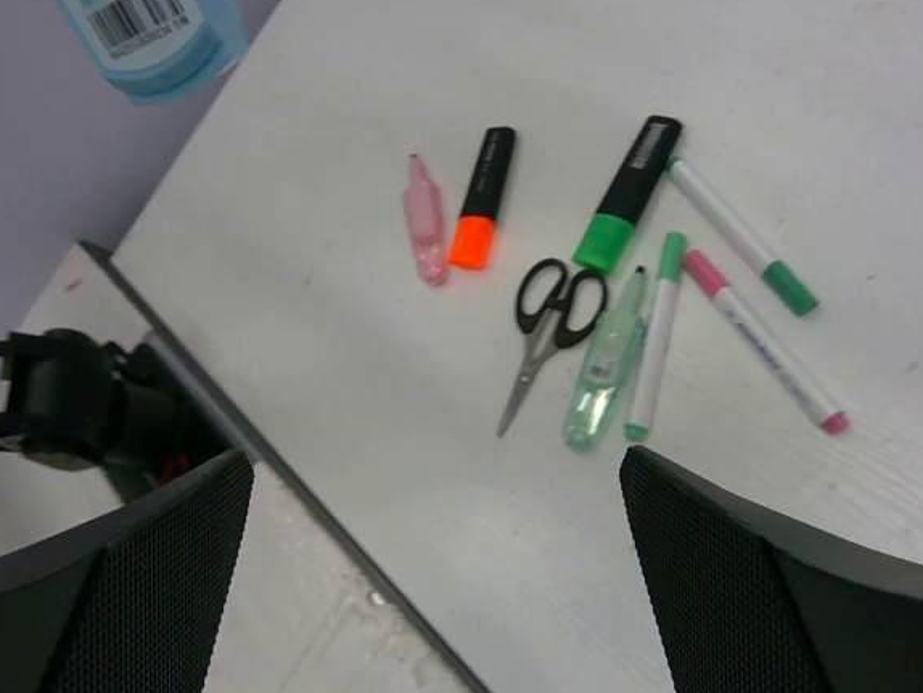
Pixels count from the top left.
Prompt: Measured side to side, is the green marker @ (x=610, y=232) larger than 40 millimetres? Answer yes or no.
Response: No.

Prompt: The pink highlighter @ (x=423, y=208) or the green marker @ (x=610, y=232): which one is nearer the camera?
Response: The green marker.

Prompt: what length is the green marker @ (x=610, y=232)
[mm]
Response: 103 millimetres.

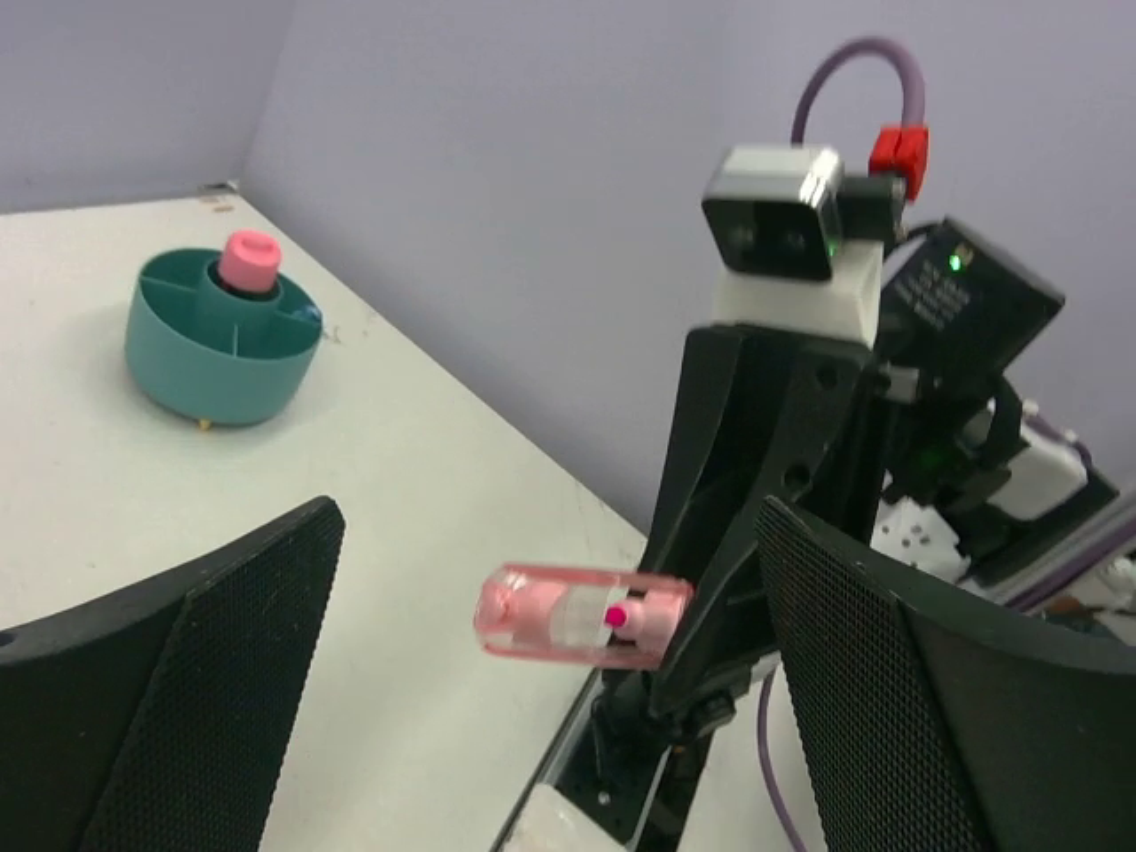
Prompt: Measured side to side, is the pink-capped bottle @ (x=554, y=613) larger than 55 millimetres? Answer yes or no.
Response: No.

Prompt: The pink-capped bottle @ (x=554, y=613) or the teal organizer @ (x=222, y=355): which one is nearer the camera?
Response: The pink-capped bottle.

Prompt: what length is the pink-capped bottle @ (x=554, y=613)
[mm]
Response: 57 millimetres.

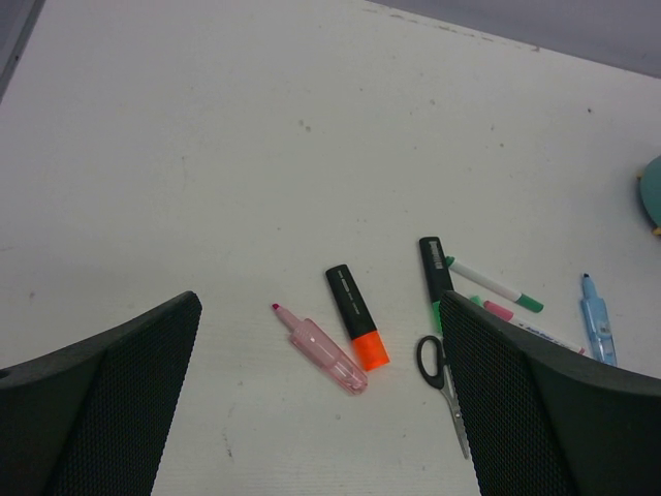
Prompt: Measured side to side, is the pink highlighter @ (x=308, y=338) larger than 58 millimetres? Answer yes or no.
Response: No.

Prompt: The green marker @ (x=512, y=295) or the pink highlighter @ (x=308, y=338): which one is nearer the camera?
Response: The pink highlighter.

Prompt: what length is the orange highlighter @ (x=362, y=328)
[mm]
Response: 102 millimetres.

